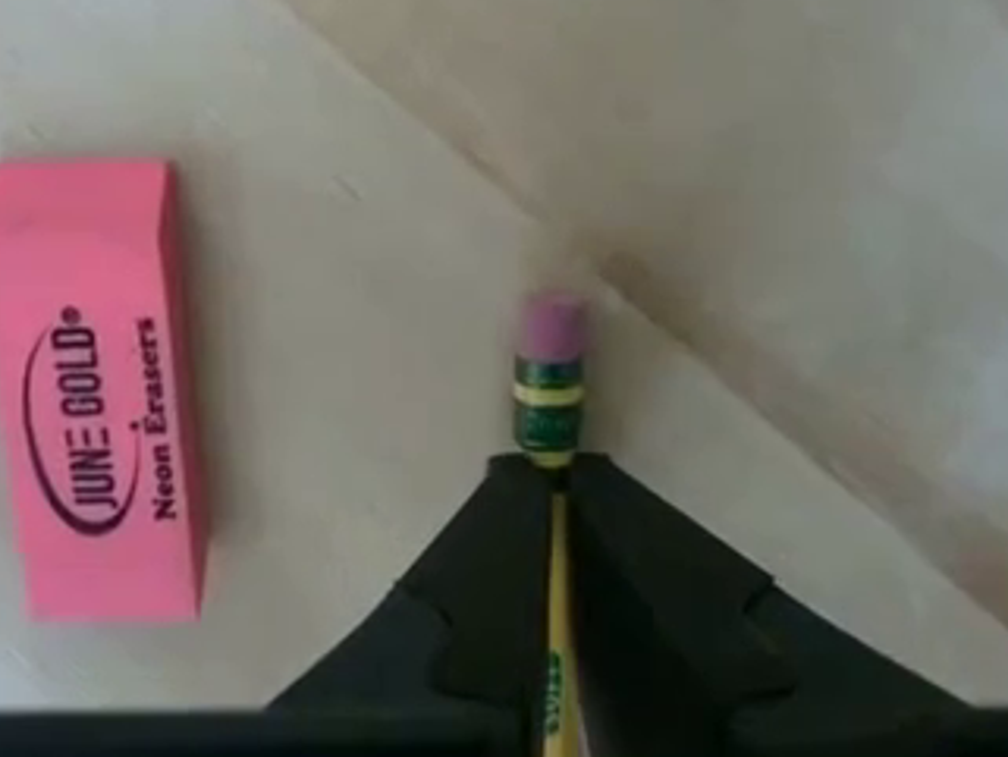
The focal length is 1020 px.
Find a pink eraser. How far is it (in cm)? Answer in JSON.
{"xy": [92, 428], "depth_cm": 10.5}
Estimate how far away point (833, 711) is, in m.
0.057
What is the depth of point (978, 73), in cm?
9.8
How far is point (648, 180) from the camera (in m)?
0.101
